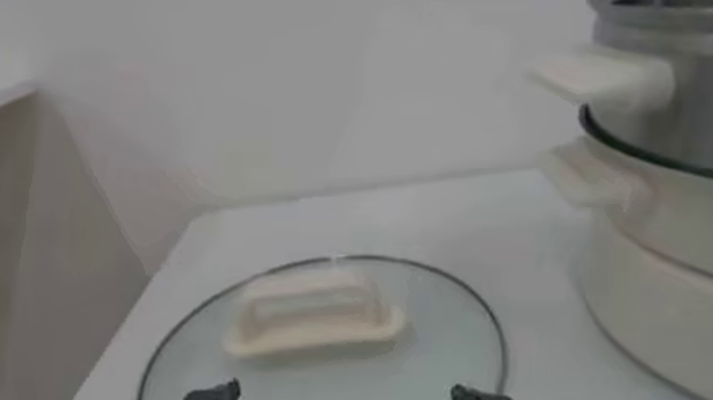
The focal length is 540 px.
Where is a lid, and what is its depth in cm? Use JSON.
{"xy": [348, 337], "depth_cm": 38.0}
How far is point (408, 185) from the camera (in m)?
0.665
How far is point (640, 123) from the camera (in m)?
0.275
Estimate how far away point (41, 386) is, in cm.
93.0
